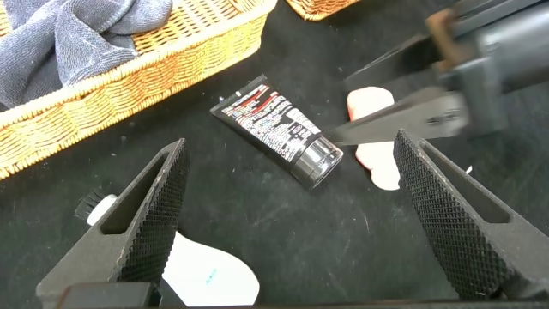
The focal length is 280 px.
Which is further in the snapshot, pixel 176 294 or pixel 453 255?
pixel 176 294

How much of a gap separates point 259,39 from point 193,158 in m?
0.153

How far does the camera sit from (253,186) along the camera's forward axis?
266mm

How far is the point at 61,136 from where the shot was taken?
0.221 meters

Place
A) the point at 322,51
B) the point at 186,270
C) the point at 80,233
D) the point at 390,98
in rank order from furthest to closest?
the point at 322,51 > the point at 390,98 > the point at 80,233 > the point at 186,270

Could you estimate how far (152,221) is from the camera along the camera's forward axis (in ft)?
0.272

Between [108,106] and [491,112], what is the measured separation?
0.268 meters

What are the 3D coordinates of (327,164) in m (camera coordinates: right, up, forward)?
(0.052, -0.010, 0.247)

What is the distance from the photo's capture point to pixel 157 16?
0.865ft

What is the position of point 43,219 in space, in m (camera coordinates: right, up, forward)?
(-0.178, -0.052, 0.216)

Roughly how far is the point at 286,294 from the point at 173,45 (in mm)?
228

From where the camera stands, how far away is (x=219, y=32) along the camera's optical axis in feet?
0.790

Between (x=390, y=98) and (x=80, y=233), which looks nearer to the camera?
(x=80, y=233)

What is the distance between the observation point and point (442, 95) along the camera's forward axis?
150mm

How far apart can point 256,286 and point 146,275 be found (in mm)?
151

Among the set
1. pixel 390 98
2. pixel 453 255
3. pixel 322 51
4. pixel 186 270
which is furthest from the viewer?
pixel 322 51

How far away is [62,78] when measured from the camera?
0.213m

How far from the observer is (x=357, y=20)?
0.384 meters

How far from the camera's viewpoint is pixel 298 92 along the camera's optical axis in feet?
1.041

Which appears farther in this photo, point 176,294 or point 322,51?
point 322,51

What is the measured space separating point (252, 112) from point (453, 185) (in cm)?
20.4

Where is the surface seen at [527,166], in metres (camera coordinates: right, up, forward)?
(0.351, -0.018, 0.373)

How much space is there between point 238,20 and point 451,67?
0.179m
